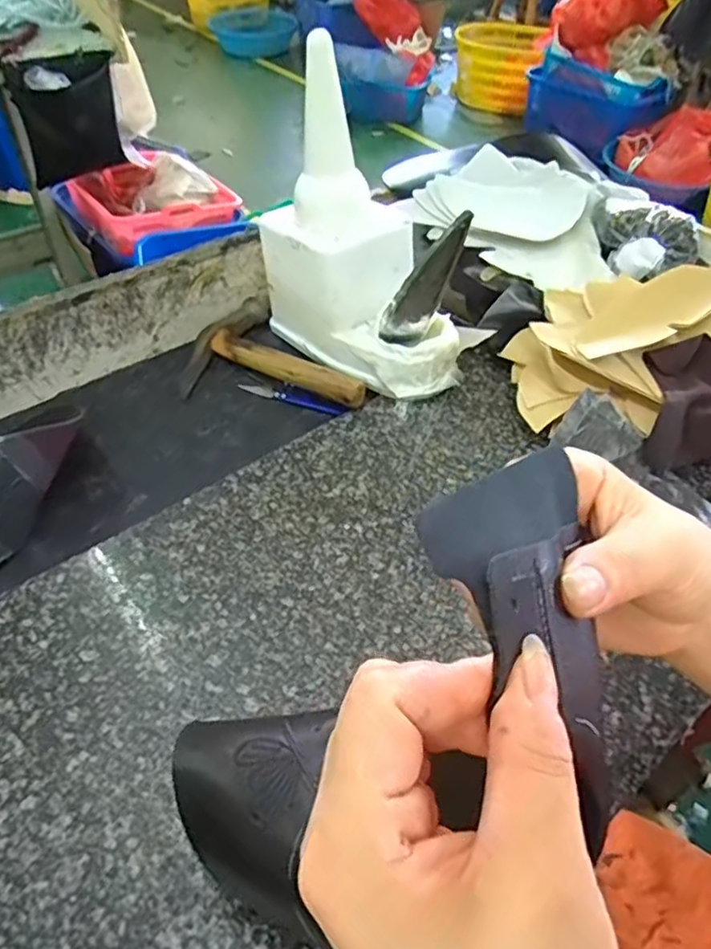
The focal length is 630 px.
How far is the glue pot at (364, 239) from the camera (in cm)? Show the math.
Endpoints: (310, 32), (478, 344)
Real size ≈ 31.7 cm
Apparent size = √((478 - 310)² + (344 - 32)²) = 354 px
Distance from the camera = focal length × real size / apparent size = 630 × 31.7 / 354 = 56.4 cm
